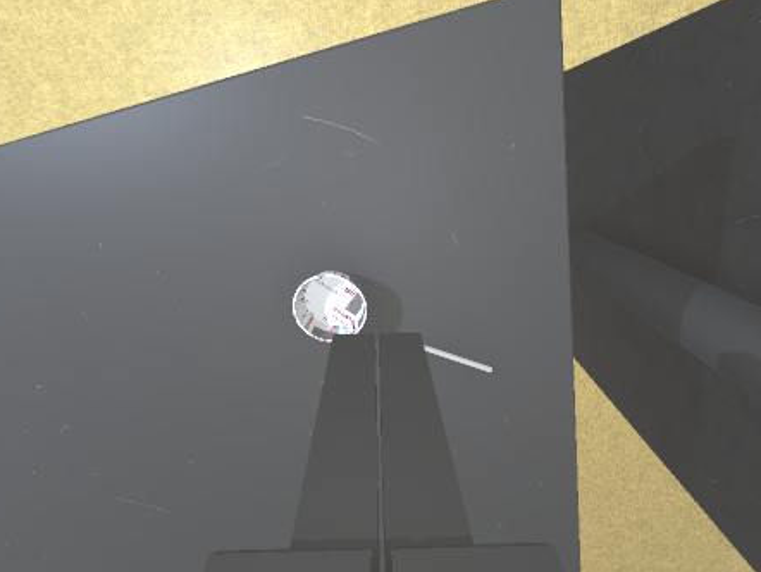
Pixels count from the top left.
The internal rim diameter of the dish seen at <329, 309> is 2.1 inches.
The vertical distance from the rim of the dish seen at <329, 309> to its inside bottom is 0.7 inches.
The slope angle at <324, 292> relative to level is 0 degrees.
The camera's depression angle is 68 degrees.
